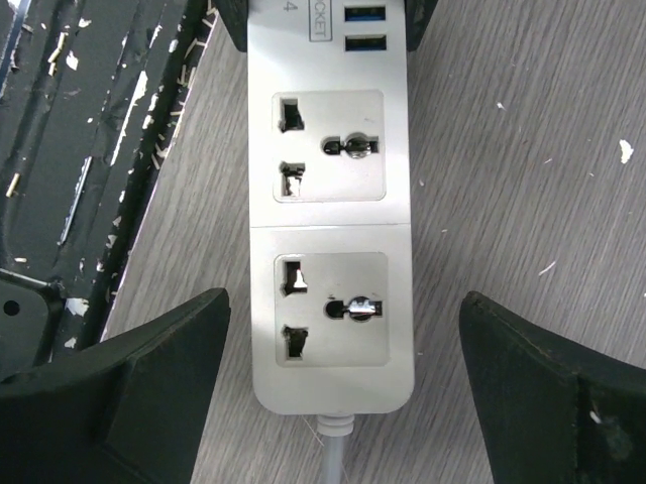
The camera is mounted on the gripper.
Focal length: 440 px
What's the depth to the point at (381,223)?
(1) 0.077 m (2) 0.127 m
2
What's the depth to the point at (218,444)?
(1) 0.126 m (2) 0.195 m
2
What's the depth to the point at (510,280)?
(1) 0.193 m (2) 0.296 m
1
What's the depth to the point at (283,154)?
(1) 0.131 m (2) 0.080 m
1
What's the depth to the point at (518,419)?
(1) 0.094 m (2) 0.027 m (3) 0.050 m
1
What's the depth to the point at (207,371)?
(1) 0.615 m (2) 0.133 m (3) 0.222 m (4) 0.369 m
2
